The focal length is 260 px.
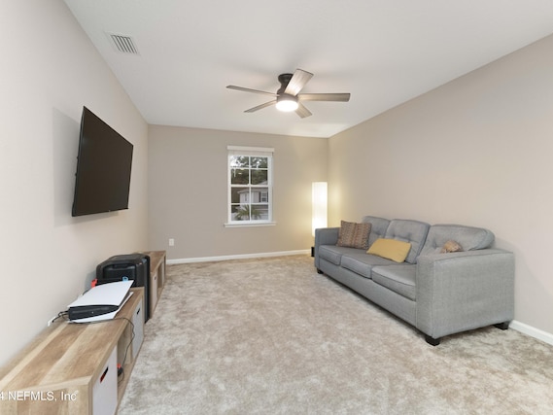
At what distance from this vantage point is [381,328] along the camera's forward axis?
2388mm

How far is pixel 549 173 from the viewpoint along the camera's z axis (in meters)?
2.12

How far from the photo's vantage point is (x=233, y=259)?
16.3 feet

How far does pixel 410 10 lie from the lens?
180cm

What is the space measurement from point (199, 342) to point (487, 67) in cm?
370

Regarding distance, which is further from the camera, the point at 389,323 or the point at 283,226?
the point at 283,226

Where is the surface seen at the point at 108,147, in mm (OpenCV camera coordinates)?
(-1350, -484, 2116)

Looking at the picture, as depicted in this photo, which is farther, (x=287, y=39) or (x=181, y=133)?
(x=181, y=133)

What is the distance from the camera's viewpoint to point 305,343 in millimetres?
2140

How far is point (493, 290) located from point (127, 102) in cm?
439

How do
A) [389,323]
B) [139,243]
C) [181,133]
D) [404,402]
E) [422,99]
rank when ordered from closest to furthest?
[404,402]
[389,323]
[422,99]
[139,243]
[181,133]

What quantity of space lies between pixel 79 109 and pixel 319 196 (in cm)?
401

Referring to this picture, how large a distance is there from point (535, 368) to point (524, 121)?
78.2 inches

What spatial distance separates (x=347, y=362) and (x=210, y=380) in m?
0.96

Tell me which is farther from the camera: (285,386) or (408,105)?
(408,105)

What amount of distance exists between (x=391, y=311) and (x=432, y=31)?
8.02 feet

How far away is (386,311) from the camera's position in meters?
2.75

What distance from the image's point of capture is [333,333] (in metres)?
2.29

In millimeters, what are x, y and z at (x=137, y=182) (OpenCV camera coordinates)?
(-2033, -370, 3847)

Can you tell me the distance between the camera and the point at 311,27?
2.00m

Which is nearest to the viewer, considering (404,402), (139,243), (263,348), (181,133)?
(404,402)

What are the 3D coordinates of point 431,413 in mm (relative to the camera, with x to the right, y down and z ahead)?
(845, 1126, 1416)

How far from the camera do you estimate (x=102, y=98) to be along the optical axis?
2430 mm
